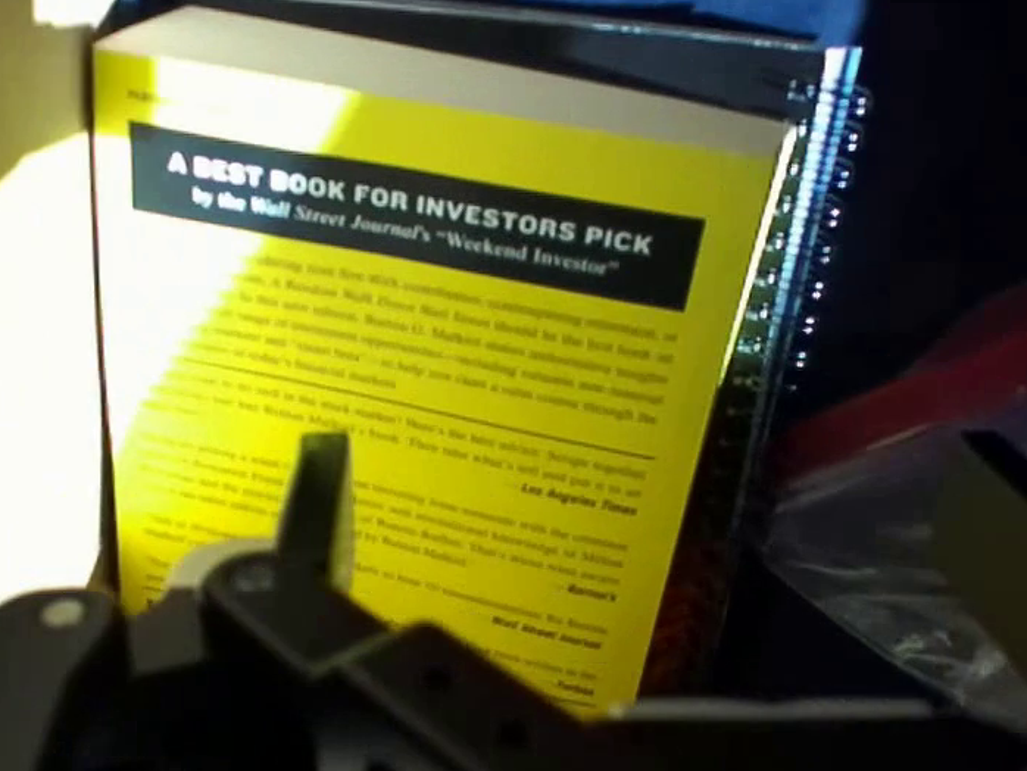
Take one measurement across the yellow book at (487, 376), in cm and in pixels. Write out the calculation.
Physical size ≈ 13.9 cm
Endpoints: (100, 295), (706, 422)
Size in pixels = sqrt((706 - 100)^2 + (422 - 295)^2) = 619 px
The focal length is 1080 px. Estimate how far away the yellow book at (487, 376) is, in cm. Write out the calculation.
Distance from the camera = focal length * physical size / size in pixels = 1080 * 13.9 / 619 = 24.3 cm
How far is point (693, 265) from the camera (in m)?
0.214
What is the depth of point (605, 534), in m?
0.248
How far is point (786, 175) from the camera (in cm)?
22.7
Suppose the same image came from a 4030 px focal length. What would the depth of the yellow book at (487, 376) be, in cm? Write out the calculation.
Distance from the camera = focal length * physical size / size in pixels = 4030 * 13.9 / 619 = 90.5 cm
